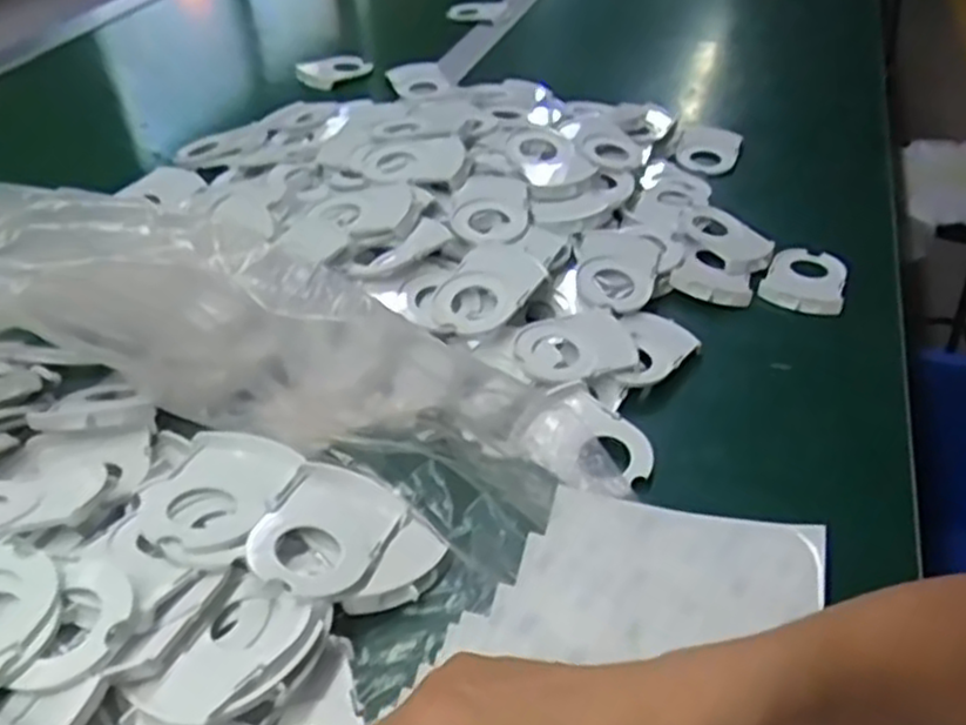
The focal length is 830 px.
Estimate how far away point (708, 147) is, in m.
0.776
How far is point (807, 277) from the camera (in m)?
0.613
